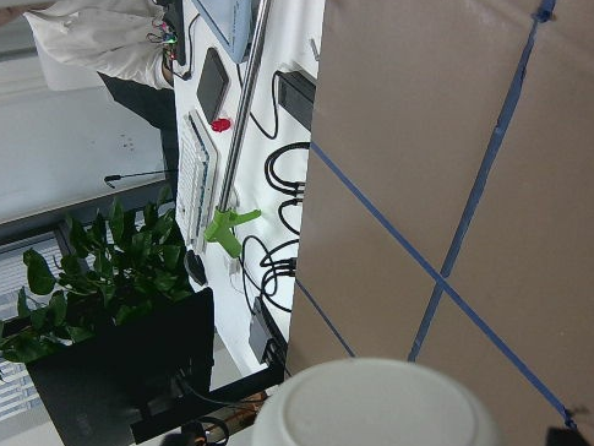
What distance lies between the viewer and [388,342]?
2.108ft

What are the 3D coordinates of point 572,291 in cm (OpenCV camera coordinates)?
(19.5, 4.8, 39.0)

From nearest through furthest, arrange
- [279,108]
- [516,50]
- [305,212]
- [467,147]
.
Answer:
[516,50] < [467,147] < [305,212] < [279,108]

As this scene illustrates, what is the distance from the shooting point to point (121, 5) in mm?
1407

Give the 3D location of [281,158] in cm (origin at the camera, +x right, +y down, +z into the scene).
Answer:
(-2.4, -10.0, 88.2)

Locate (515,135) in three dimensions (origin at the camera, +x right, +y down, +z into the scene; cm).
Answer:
(15.4, -6.2, 39.4)

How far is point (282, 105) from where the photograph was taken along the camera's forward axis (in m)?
0.790

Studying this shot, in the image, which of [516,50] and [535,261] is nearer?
[516,50]

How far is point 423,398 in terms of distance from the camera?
0.438ft

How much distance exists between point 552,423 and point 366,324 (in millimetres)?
263

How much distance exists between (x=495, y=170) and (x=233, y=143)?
52.2cm

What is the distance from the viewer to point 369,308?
0.657 m

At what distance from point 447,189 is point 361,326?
0.271m

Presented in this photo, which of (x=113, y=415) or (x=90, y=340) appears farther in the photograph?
(x=113, y=415)

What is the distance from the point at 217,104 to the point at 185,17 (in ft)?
0.600

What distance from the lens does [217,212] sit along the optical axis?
981 millimetres

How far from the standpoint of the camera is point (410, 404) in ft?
0.433

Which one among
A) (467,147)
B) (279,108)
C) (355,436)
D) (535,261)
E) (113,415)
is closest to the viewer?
(355,436)

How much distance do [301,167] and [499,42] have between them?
474mm

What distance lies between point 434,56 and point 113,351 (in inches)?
29.62

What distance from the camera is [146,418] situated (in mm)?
1130

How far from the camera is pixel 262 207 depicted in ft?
3.440

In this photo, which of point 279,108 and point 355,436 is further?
point 279,108
